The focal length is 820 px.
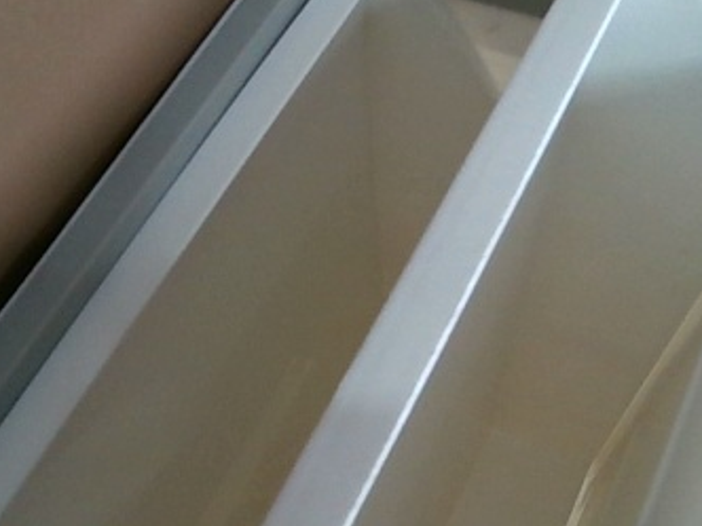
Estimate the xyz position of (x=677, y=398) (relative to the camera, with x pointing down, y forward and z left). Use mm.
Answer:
(44, 272, -105)

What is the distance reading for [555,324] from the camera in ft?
1.119

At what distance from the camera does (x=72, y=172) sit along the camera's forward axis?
0.179 meters

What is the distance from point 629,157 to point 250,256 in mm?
113

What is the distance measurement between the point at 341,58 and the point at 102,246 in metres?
0.083

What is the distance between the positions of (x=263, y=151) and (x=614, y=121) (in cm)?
9.9

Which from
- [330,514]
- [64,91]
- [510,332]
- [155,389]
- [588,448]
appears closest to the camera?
[330,514]

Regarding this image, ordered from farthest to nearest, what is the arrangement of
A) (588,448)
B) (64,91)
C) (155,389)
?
(588,448) → (155,389) → (64,91)

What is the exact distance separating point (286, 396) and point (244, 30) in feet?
0.397

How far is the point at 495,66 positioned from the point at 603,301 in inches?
4.45

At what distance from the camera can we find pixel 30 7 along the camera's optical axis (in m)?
0.149

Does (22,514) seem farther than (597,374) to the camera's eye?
No

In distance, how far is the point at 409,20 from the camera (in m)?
0.228

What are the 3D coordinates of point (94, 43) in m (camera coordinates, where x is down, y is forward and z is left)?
(-0.046, 0.169, 0.054)

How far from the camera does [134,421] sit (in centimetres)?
18.4

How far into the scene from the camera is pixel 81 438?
0.546 feet

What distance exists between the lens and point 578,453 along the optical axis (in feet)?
1.447

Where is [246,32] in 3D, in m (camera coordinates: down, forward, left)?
(-0.057, 0.204, 0.026)

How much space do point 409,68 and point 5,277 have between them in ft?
0.418

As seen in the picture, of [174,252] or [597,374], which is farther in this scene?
[597,374]

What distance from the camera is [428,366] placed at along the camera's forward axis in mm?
152

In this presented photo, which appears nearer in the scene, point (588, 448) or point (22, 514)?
point (22, 514)

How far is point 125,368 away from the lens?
0.567 feet
